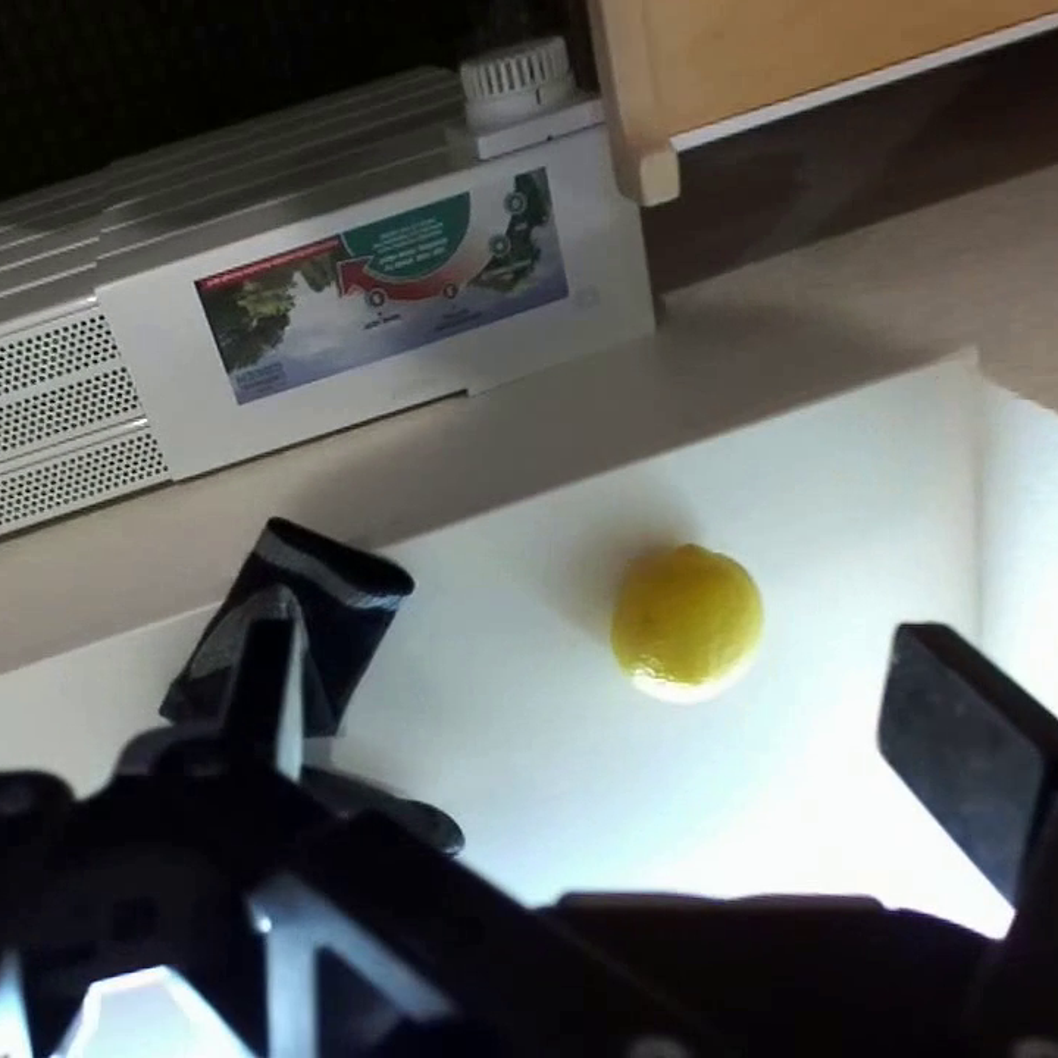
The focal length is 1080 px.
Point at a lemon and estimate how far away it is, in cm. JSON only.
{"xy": [688, 620], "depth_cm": 46.9}
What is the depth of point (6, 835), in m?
0.10
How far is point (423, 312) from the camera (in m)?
0.62
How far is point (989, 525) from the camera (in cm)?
54.9
